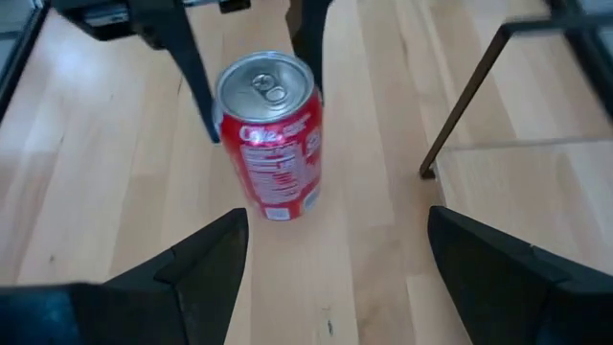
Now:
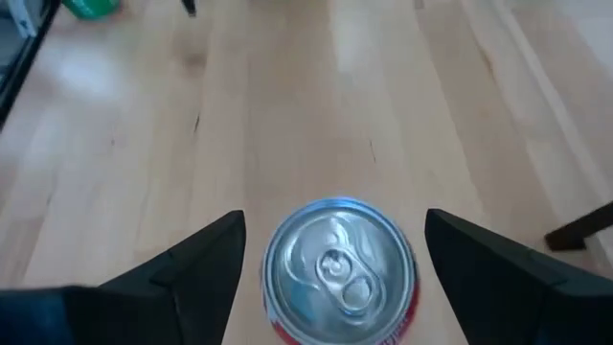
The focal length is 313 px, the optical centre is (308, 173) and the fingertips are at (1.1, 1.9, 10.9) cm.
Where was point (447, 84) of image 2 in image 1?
[372, 63]
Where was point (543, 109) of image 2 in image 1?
[436, 82]
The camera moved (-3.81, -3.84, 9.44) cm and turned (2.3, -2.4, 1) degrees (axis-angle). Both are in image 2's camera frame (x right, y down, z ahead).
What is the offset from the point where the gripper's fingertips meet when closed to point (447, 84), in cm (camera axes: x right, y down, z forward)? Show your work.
Same point in image 1: (372, 63)
Lens distortion: small
Corrected for the turn = (372, 63) rotated by (-2.3, 2.4, -1) degrees = (383, 75)
Shift in x = 383 - 447 = -64 px
Pixels from centre = 383 - 308 = 75 px
Depth = (focal length * move right - pixels from centre * move ahead) / shift = (313 * (-3.81) - 75 * 9.44) / (-64) = (-1192.53 - 708) / (-64) = -1900.53 / (-64) = 29.7 cm
Right of the camera ~ 13.4 cm
Down from the camera ~ -8.5 cm
Offset = (right, down, depth) - fingertips = (13.4, -8.5, 29.7) - (1.1, 1.9, 10.9) = (12.3, -10.4, 18.8) cm
Between the fingers? no
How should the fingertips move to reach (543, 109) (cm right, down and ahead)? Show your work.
Same point in image 1: (436, 82)
Lens distortion: small
Corrected for the turn = (436, 82) rotated by (-2.3, 2.4, -1) degrees = (449, 92)
Shift in x = 449 - 543 = -94 px
Pixels from centre = 449 - 308 = 141 px
Depth = (focal length * move right - pixels from centre * move ahead) / shift = (313 * (-3.81) - 141 * 9.44) / (-94) = (-1192.53 - 1331.04) / (-94) = -2523.57 / (-94) = 26.8 cm
Right of the camera ~ 20.5 cm
Down from the camera ~ -5.6 cm
Offset = (right, down, depth) - fingertips = (20.5, -5.6, 26.8) - (1.1, 1.9, 10.9) = (19.4, -7.5, 15.9) cm
Between the fingers? no
